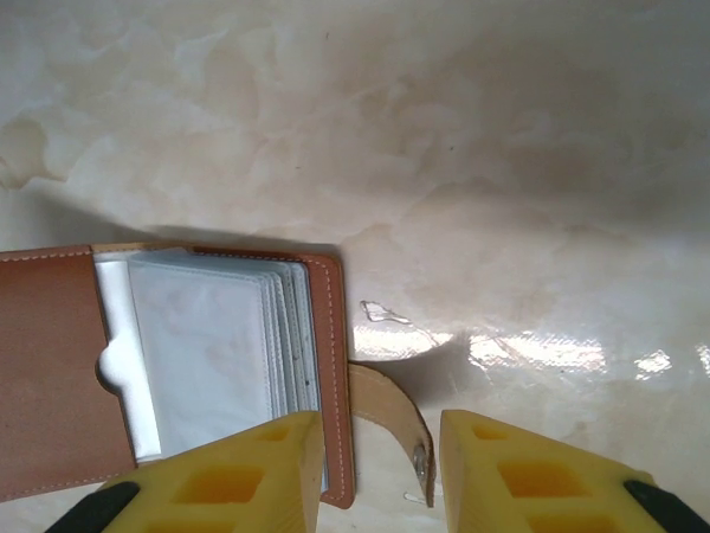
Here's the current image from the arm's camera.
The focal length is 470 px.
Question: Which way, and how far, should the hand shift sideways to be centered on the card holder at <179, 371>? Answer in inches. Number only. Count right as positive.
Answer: -3.0

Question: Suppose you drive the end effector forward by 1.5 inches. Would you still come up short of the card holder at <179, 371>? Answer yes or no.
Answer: Yes.

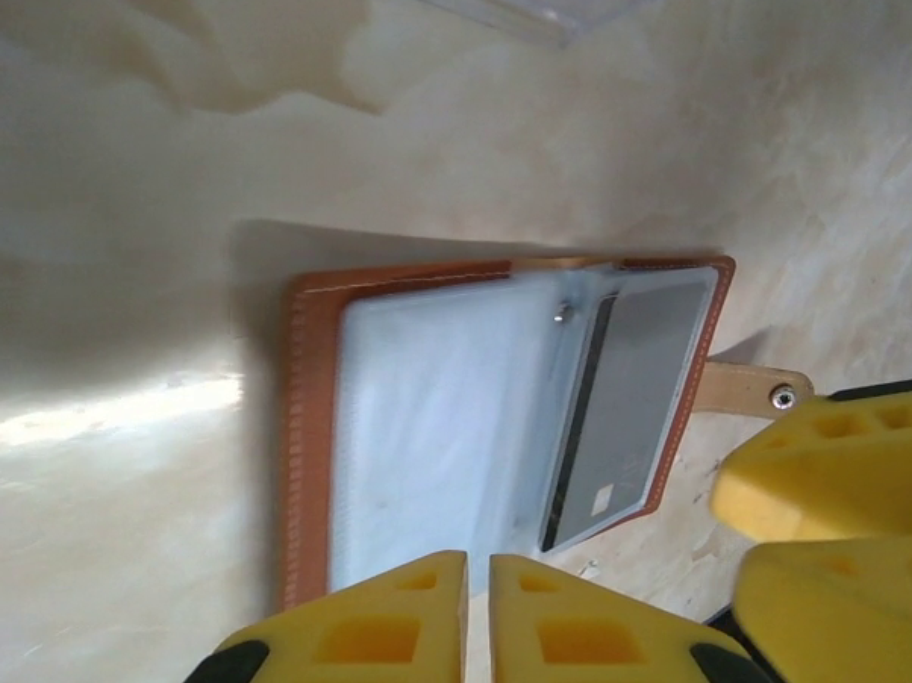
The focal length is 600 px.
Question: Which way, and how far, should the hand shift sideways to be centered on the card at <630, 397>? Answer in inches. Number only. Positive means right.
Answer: +1.8

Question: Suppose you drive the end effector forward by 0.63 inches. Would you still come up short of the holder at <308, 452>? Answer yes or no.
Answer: Yes.

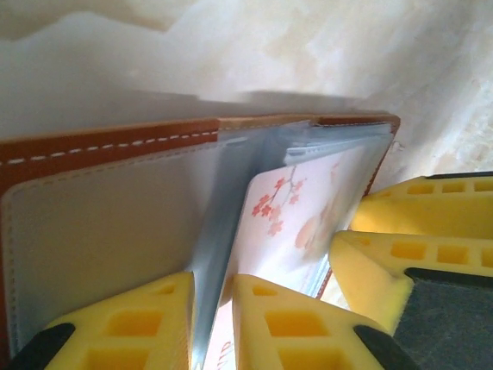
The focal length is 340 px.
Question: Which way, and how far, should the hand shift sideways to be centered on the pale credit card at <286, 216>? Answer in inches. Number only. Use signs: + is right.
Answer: +0.9

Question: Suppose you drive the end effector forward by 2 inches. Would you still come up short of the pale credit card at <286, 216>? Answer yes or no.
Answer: No.

